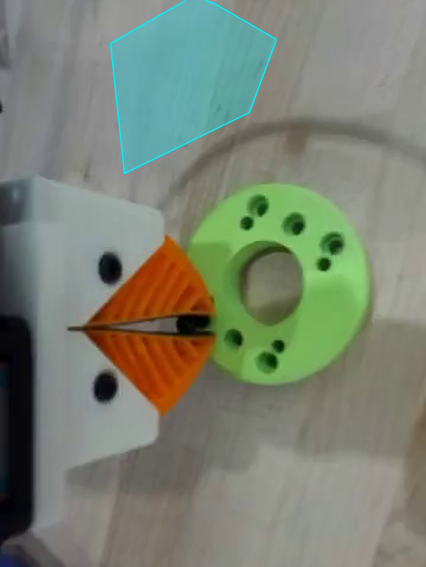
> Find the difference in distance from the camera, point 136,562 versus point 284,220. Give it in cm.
4.4cm more distance.
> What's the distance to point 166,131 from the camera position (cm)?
24.3cm from the camera.
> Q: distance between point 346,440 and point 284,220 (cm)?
Straight line: 10.3cm.
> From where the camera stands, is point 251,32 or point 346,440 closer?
Point 346,440 is closer to the camera.
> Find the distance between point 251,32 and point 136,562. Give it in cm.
The distance is about 29.1cm.
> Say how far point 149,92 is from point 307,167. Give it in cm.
Looks like 10.3cm.
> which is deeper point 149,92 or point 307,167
Farther: point 149,92
